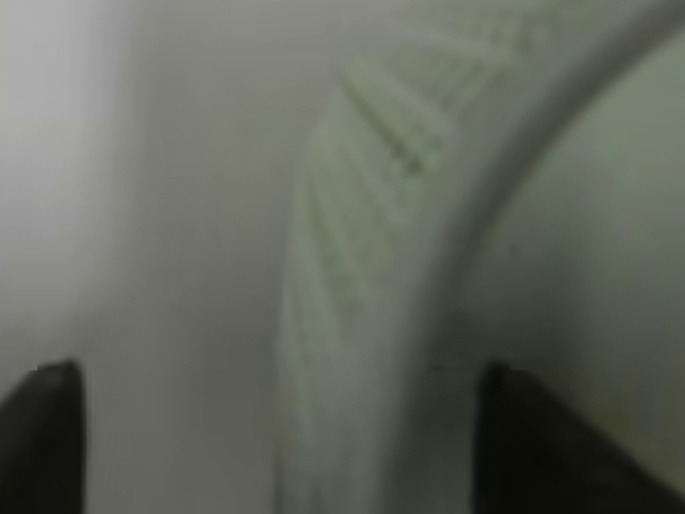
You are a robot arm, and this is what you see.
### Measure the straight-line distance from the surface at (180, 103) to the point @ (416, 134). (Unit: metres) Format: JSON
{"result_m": 0.035}

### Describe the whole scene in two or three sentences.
A pale, curved object with a smooth rim sweeps from the bottom centre up to the top right, with a greenish band of thin lines along its outer side. Behind it is a plain grey surface, brighter at the upper left. Two dark shapes, probably the gripper's fingers, show at the bottom left and bottom right.

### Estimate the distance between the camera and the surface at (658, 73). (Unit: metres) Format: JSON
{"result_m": 0.139}

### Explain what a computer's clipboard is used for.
It temporarily holds copied or cut data so that it can be pasted elsewhere.

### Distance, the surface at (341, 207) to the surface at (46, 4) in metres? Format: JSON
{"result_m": 0.051}

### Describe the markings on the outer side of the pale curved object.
Thin slanted lines on pale green

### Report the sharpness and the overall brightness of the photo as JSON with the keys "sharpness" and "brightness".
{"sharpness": "blurry", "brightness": "dim"}

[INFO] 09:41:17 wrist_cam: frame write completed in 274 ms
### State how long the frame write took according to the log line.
274 ms

